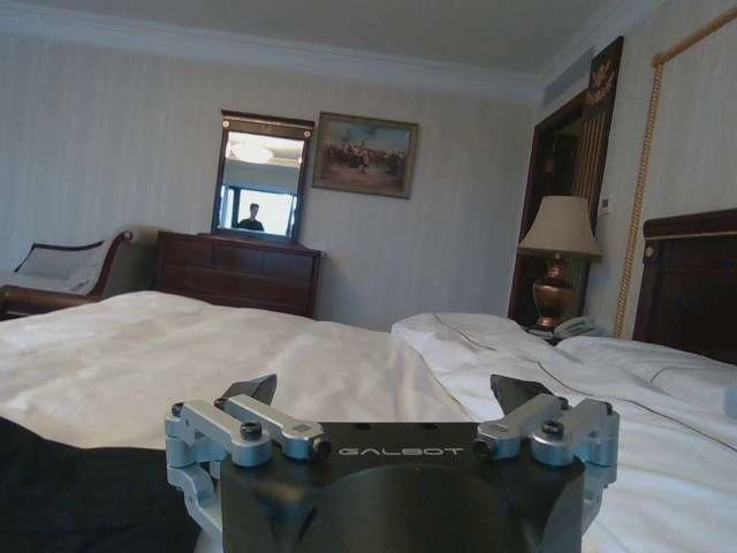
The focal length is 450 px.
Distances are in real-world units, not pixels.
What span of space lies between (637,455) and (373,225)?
10.546 ft

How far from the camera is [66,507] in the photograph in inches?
13.90

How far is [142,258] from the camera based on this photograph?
3.210 metres

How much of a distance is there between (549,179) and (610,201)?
1.192 m

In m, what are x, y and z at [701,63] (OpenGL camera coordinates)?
(1.380, 0.884, -1.823)

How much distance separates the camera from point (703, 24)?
1.853 m

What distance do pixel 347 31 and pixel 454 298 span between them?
2182 millimetres

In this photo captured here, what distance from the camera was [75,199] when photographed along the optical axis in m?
3.580

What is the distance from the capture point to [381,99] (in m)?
3.594

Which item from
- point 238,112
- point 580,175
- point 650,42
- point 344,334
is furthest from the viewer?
point 238,112

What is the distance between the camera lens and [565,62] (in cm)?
313.2

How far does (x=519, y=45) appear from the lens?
10.358 ft

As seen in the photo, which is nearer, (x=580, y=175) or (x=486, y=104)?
(x=580, y=175)

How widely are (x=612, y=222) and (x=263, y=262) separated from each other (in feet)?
7.101

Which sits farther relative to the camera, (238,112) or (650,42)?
(238,112)

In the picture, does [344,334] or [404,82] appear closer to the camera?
[344,334]

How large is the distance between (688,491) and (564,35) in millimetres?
3286

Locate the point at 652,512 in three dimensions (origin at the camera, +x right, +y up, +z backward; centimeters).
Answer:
(27.0, -21.6, -41.8)

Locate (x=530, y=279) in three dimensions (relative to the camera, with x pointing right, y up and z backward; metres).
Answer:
(1.310, 0.010, -3.533)

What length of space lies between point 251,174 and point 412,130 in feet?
4.372

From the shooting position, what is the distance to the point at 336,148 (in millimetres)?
3599

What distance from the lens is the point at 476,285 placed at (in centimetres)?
367.6

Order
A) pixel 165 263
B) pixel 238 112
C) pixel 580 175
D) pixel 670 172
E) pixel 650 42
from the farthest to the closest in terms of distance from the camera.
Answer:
pixel 238 112
pixel 165 263
pixel 580 175
pixel 650 42
pixel 670 172
